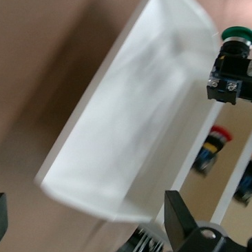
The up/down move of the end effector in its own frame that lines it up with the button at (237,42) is 116 mm up.
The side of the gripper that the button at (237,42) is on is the right.
